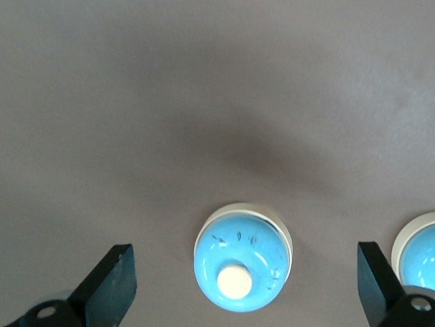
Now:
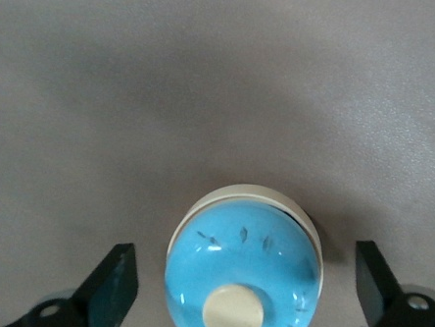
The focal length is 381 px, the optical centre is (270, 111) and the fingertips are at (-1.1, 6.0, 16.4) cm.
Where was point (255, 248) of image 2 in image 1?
[246, 243]
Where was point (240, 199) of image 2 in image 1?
[236, 214]
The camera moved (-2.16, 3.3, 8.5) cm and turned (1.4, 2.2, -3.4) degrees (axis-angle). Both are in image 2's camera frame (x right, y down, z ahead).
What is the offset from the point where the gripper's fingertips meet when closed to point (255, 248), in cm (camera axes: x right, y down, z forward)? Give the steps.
Same point in image 1: (246, 243)
Lens distortion: small
With the camera's turn undone = (246, 243) rotated by (-1.4, -2.2, 3.4) degrees = (223, 252)
Shift in x = 223 - 255 = -32 px
Pixels from centre = 223 - 270 = -47 px
Depth = (focal length × move right - pixels from centre × move ahead) / shift = (381 × (-2.16) - (-47) × 8.5) / (-32) = (-822.96 - (-399.5)) / (-32) = -423.46 / (-32) = 13.2 cm
Right of the camera = (x - centre x) × depth / focal length = (255 - 270) × 13.2 / 381 = -0.5 cm
Down from the camera = (y - centre y) × depth / focal length = (248 - 111) × 13.2 / 381 = 4.7 cm
Offset = (right, down, depth) - fingertips = (-0.5, 4.7, 13.2) - (-1.1, 6.0, 16.4) = (0.6, -1.3, -3.2) cm
Between the fingers? maybe
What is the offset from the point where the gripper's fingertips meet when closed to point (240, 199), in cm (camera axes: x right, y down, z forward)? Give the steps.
Same point in image 1: (236, 214)
Lens distortion: small
With the camera's turn undone = (236, 214) rotated by (-1.4, -2.2, 3.4) degrees = (215, 222)
Shift in x = 215 - 240 = -25 px
Pixels from centre = 215 - 270 = -55 px
Depth = (focal length × move right - pixels from centre × move ahead) / shift = (381 × (-2.16) - (-55) × 8.5) / (-25) = (-822.96 - (-467.5)) / (-25) = -355.46 / (-25) = 14.2 cm
Right of the camera = (x - centre x) × depth / focal length = (240 - 270) × 14.2 / 381 = -1.1 cm
Down from the camera = (y - centre y) × depth / focal length = (199 - 111) × 14.2 / 381 = 3.3 cm
Offset = (right, down, depth) - fingertips = (-1.1, 3.3, 14.2) - (-1.1, 6.0, 16.4) = (0.0, -2.7, -2.2) cm
Between the fingers? no
